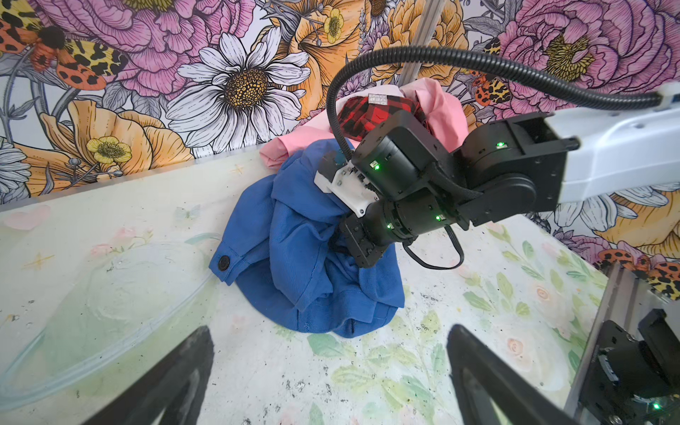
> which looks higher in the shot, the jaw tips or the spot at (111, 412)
the jaw tips
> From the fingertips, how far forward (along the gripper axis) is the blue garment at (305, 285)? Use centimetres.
18 cm
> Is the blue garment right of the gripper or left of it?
left
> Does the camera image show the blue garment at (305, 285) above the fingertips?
yes
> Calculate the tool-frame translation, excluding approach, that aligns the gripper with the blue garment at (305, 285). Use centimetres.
left by 3 cm, down by 14 cm
